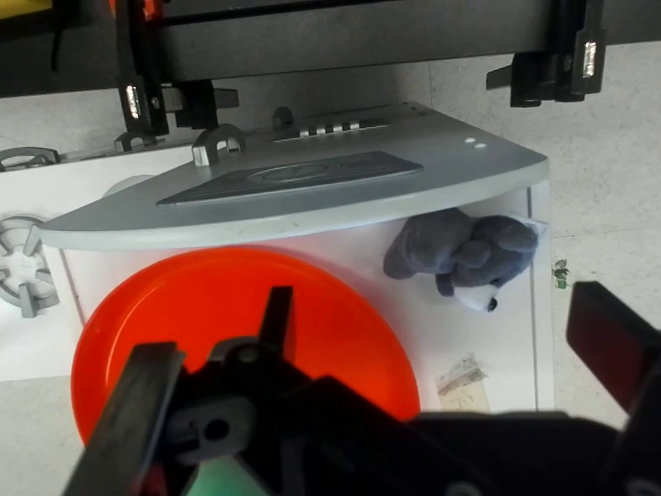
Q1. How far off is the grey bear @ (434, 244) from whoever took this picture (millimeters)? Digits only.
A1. 208

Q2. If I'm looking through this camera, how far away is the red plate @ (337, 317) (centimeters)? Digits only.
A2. 25.4

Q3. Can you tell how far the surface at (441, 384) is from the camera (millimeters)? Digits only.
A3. 269

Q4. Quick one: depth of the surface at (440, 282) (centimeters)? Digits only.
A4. 23.8

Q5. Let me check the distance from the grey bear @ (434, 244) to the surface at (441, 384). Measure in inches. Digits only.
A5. 3.8

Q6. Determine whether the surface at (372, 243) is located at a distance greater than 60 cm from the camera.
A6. no

